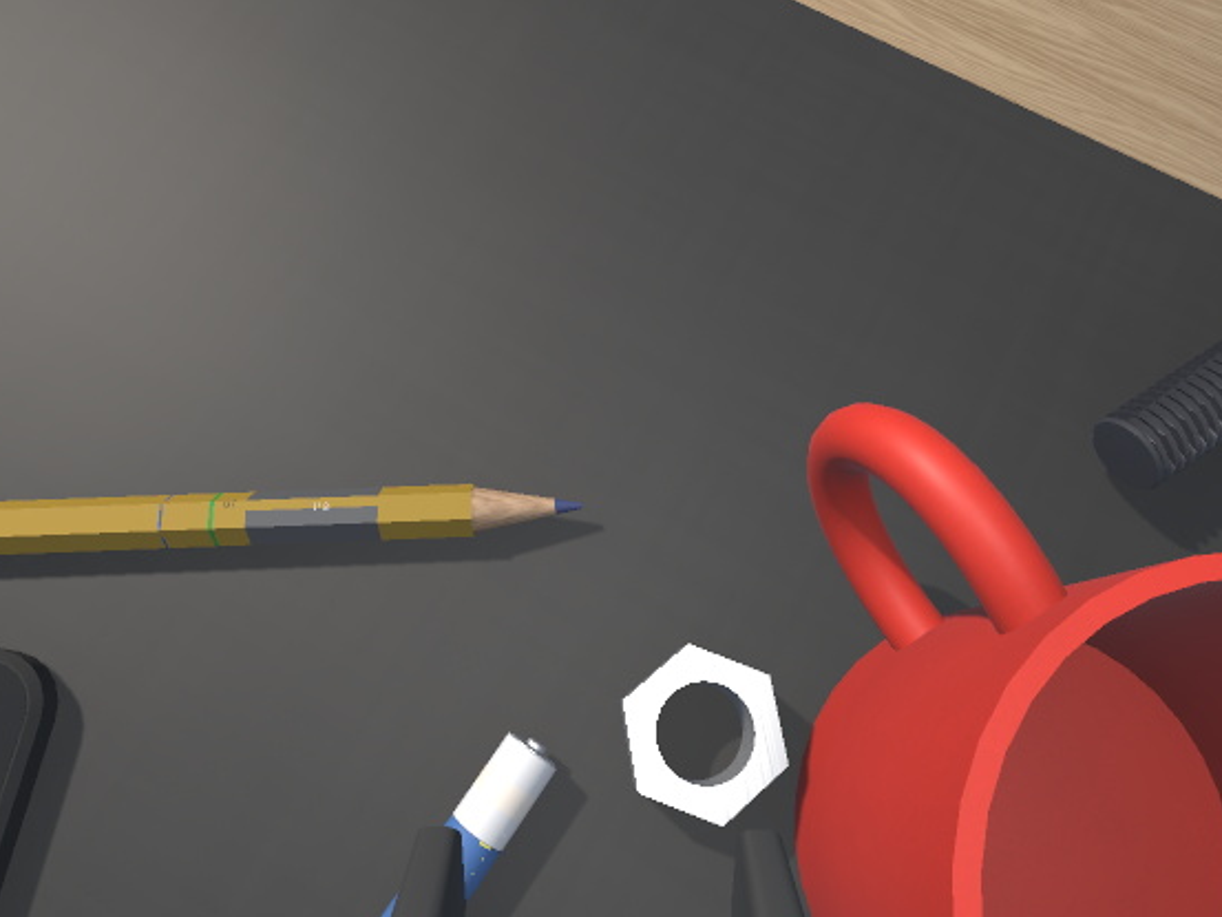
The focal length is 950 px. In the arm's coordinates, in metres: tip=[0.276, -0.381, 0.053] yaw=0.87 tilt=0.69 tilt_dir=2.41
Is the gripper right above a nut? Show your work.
Nut: at (752, 750)
Where the gripper would land, going straight down: (591, 806)
Error right in the picture ≈ 0.027 m
Error up in the picture ≈ 0.010 m
Picture right, in the arm's axes = (cos(yaw), sin(yaw)) = (cos(0.87), sin(0.87)) = (0.645, 0.764)
Picture up, in the arm's axes = (-sin(yaw), cos(yaw)) = (-0.764, 0.645)
Move = error right × picture right + error up × picture up = 0.027 × (0.645, 0.764) + 0.010 × (-0.764, 0.645) = (0.010, 0.027) m
Goal = tip + move = (0.276, -0.381) + (0.010, 0.027) = (0.286, -0.354) m
Distance to move = √(0.010² + 0.027²) = 0.029 m
Lined up (within 0.02 m)? 0.029 ≥ 0.02, so no
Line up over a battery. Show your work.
Battery: at (493, 809)
Where the gripper would land, going straight down: (591, 806)
Error right in the picture ≈ -0.016 m
Error up in the picture ≈ 0.001 m
Picture right, in the arm's axes = (cos(yaw), sin(yaw)) = (cos(0.87), sin(0.87)) = (0.645, 0.764)
Picture up, in the arm's axes = (-sin(yaw), cos(yaw)) = (-0.764, 0.645)
Move = error right × picture right + error up × picture up = -0.016 × (0.645, 0.764) + 0.001 × (-0.764, 0.645) = (-0.011, -0.012) m
Goal = tip + move = (0.276, -0.381) + (-0.011, -0.012) = (0.265, -0.393) m
Distance to move = √((-0.011)² + (-0.012)²) = 0.016 m
Lined up to begin with (within 0.02 m)? 0.016 < 0.02, so yes
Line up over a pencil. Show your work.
Pencil: at (211, 520)
Where the gripper would land, going straight down: (591, 806)
Error right in the picture ≈ -0.070 m
Error up in the picture ≈ 0.048 m
Picture right, in the arm's axes = (cos(yaw), sin(yaw)) = (cos(0.87), sin(0.87)) = (0.645, 0.764)
Picture up, in the arm's axes = (-sin(yaw), cos(yaw)) = (-0.764, 0.645)
Move = error right × picture right + error up × picture up = -0.070 × (0.645, 0.764) + 0.048 × (-0.764, 0.645) = (-0.082, -0.023) m
Goal = tip + move = (0.276, -0.381) + (-0.082, -0.023) = (0.194, -0.404) m
Distance to move = √((-0.082)² + (-0.023)²) = 0.085 m
Lined up to begin with (within 0.02 m)? 0.085 ≥ 0.02, so no
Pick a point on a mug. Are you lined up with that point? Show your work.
Mug: at (1099, 763)
Where the gripper would land, going straight down: (591, 806)
Error right in the picture ≈ 0.091 m
Error up in the picture ≈ 0.007 m
Picture right, in the arm's axes = (cos(yaw), sin(yaw)) = (cos(0.87), sin(0.87)) = (0.645, 0.764)
Picture up, in the arm's axes = (-sin(yaw), cos(yaw)) = (-0.764, 0.645)
Move = error right × picture right + error up × picture up = 0.091 × (0.645, 0.764) + 0.007 × (-0.764, 0.645) = (0.053, 0.074) m
Goal = tip + move = (0.276, -0.381) + (0.053, 0.074) = (0.329, -0.307) m
Distance to move = √(0.053² + 0.074²) = 0.091 m
Lined up (within 0.02 m)? 0.091 ≥ 0.02, so no
